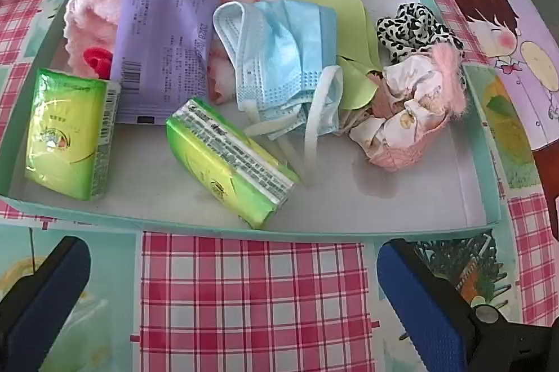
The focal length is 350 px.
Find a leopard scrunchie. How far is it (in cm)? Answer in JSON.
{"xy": [416, 29], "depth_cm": 21.5}
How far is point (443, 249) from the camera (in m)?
0.176
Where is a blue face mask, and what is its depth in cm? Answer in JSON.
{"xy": [281, 57], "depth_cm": 18.7}
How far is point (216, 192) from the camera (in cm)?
17.2
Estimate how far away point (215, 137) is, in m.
0.153
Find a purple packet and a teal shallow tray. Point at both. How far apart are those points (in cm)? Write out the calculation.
Purple packet: pixel (168, 40), depth ≈ 19.4 cm
Teal shallow tray: pixel (241, 231), depth ≈ 15.3 cm
Gap in the image plane ≈ 10.7 cm
Depth gap = 19.4 - 15.3 = 4.1 cm
Straight-line distance = sqrt(gap in the image plane^2 + depth gap^2) = sqrt(10.7^2 + 4.1^2) = 11.5 cm
